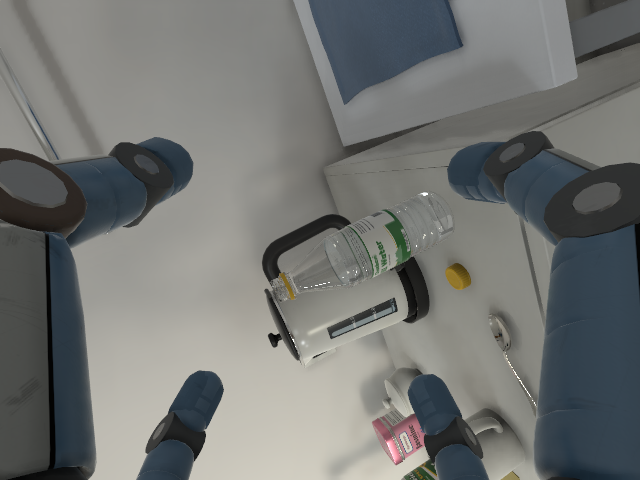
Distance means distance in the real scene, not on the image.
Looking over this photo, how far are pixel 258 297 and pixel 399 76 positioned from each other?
499 mm

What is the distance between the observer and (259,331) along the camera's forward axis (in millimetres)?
764

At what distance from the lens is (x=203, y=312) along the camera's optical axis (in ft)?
2.37

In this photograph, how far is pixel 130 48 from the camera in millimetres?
619

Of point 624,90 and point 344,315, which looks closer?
point 624,90

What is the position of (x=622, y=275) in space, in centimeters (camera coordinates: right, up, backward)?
(5.1, -0.6, -6.0)

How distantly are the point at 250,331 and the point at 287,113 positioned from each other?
45.9cm

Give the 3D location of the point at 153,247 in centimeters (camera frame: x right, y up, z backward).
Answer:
(-31.6, -1.4, -67.6)

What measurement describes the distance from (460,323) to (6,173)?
50.5 cm

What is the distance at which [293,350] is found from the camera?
515 mm

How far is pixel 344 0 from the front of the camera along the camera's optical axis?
50.2 cm

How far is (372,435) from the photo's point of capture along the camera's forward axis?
0.89 metres

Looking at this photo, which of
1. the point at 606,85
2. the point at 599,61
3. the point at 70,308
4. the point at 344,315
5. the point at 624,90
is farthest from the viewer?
the point at 599,61

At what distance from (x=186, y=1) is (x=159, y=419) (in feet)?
2.63

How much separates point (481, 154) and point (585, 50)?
11.38 inches

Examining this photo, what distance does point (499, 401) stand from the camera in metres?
0.48

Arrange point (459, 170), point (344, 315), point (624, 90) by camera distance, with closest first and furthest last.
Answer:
point (459, 170), point (624, 90), point (344, 315)

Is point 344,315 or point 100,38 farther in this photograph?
point 100,38

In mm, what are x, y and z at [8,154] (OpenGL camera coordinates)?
(-64, 18, -73)

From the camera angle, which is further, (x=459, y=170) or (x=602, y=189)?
(x=459, y=170)

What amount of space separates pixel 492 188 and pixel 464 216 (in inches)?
11.01

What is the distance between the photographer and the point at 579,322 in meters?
0.06

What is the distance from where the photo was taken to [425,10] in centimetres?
37.4
